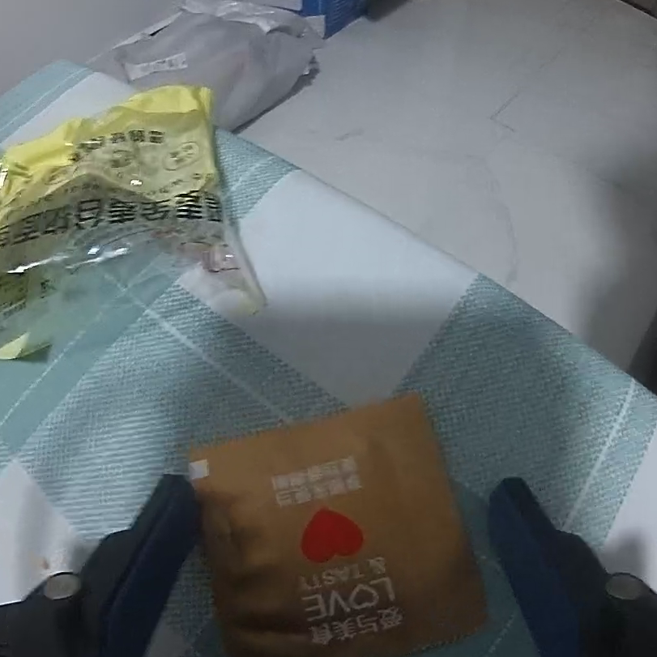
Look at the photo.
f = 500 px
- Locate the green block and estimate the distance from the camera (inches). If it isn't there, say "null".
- null
- Find a red heart. Give the pixel, then the depth in inches. If it isn't there, say "null".
- (340, 548), 4.4 inches
